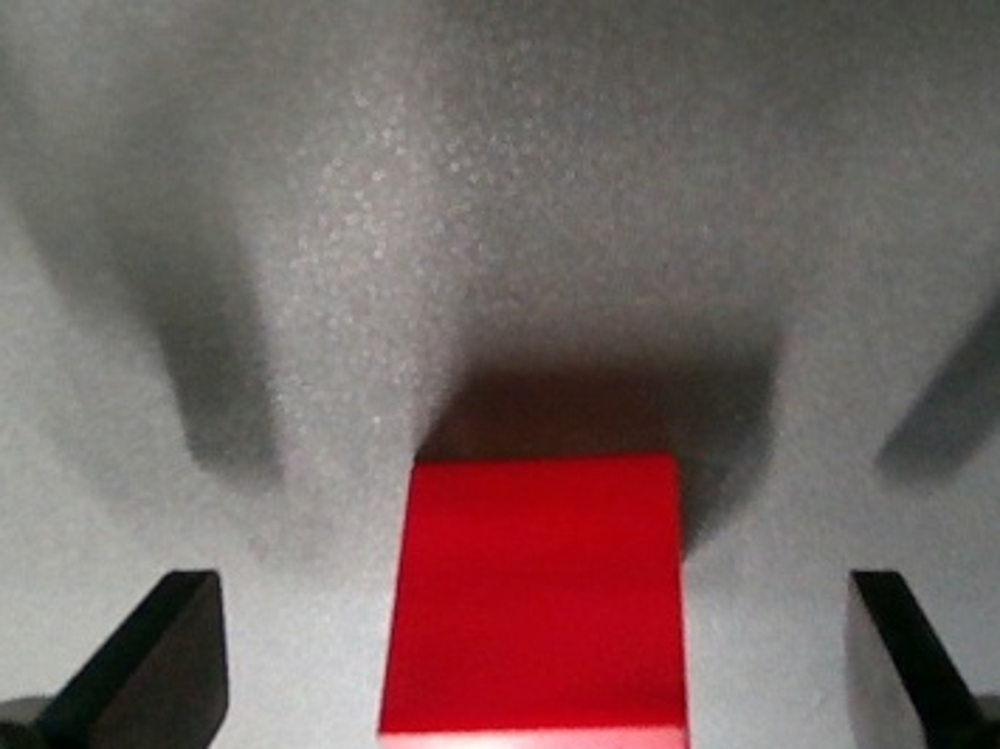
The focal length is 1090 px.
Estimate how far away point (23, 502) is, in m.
0.154
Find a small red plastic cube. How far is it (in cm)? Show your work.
Location: (539, 634)
Endpoints: (388, 644), (687, 631)
Size in the image = √((687 - 388)² + (644 - 631)²) = 299 px
Physical size ≈ 3.5 cm
Depth = focal length · physical size / size in the image = 1090 · 3.5 / 299 = 12.8 cm
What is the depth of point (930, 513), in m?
0.151
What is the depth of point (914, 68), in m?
0.094
